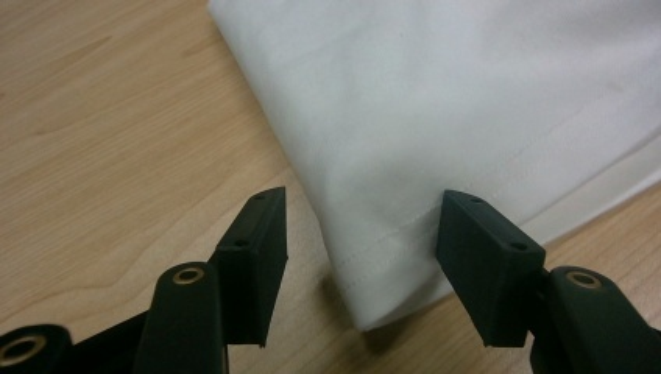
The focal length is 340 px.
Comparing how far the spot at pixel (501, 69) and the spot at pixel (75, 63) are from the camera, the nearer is the spot at pixel (501, 69).
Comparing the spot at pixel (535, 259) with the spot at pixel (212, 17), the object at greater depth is the spot at pixel (212, 17).
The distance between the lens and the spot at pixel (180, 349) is 5 centimeters.
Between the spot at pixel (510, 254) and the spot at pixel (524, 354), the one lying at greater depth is the spot at pixel (524, 354).
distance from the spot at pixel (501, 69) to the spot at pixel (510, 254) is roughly 8 centimeters
